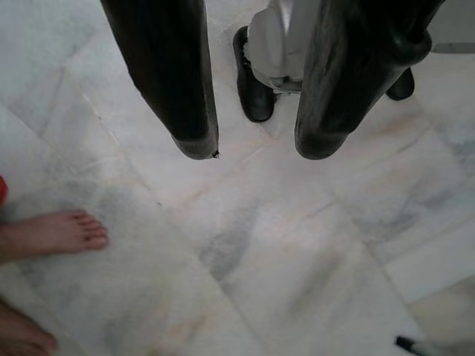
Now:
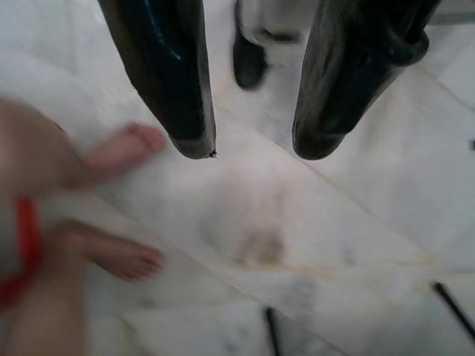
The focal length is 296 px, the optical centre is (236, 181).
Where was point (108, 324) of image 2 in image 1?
out of view
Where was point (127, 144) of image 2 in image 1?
[62, 231]
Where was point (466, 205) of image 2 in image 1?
out of view
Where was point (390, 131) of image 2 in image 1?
[323, 300]
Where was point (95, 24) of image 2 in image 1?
[81, 106]
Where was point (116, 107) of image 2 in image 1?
[70, 186]
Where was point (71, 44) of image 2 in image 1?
[51, 114]
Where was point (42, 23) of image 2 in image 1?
[32, 87]
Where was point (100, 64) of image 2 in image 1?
[71, 142]
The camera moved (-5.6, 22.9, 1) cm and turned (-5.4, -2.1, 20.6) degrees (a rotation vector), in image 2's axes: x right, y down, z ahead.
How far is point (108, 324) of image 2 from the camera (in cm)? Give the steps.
In image 1: out of view, so can't triangulate
Depth ≈ 74.8 cm
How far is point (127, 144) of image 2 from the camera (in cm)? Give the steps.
In image 1: (62, 231)
Lens distortion: small
Corrected for the turn = (62, 231) rotated by (5.4, 2.1, -20.6) degrees = (102, 256)
Parallax in y = 256 - 144 = 112 px
Pixels from centre = 256 - 181 = 75 px
Depth = (focal length * move down - pixels from centre * move ahead) / parallax = (296 * 22.9 - 75 * 1) / 112 = (6778.4 - 75) / 112 = 6703.4 / 112 = 59.9 cm
